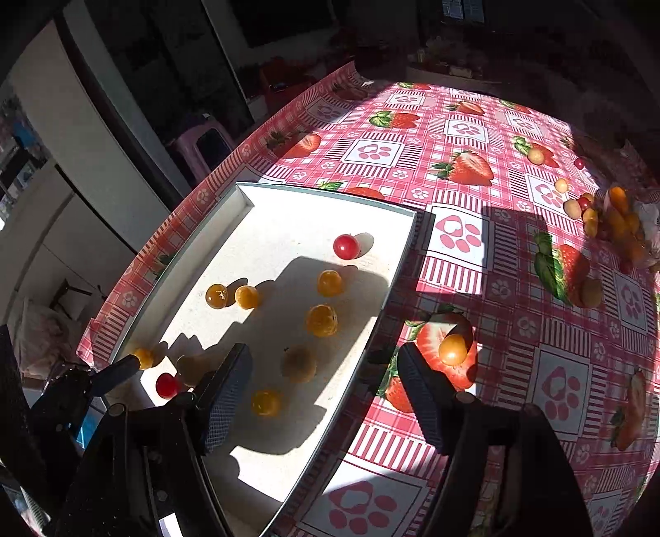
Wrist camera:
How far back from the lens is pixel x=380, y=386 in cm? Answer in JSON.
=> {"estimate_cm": 16.3}
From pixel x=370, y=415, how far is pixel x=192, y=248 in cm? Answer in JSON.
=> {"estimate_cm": 23.1}
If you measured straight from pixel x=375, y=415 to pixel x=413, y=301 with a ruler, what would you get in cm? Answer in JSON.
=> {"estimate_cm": 9.1}
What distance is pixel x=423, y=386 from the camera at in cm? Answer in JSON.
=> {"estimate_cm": 8.3}
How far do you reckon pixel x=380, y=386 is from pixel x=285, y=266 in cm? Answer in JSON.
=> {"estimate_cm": 13.3}
